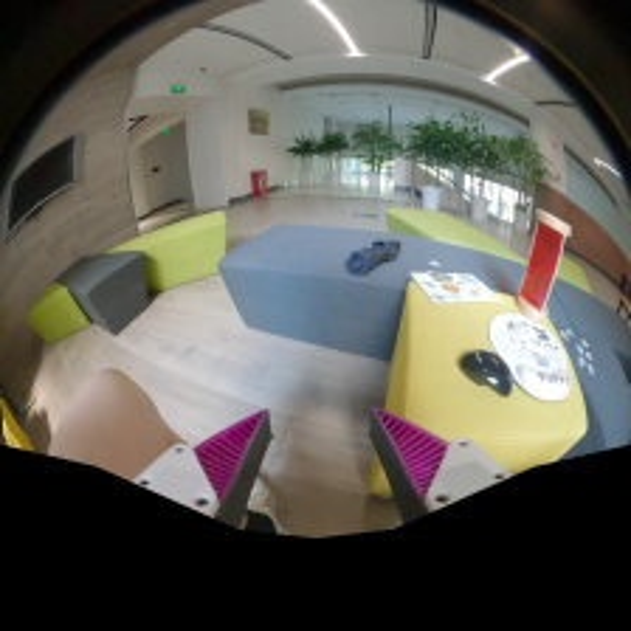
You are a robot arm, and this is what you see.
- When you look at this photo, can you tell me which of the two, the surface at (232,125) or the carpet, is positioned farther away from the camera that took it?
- No carpet in view, so I can't say.
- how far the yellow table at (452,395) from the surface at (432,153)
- 4.075 meters
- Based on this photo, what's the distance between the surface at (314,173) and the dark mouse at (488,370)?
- 6.700 meters
